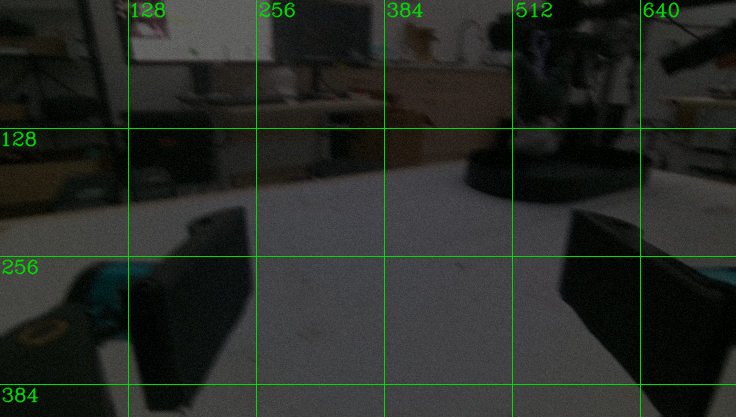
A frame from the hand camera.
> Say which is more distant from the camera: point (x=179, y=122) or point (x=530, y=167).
point (x=179, y=122)
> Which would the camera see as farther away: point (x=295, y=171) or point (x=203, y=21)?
point (x=295, y=171)
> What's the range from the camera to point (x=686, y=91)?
2.87 m
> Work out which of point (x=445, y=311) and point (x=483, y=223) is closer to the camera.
point (x=445, y=311)
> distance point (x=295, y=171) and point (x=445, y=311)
1.78 m
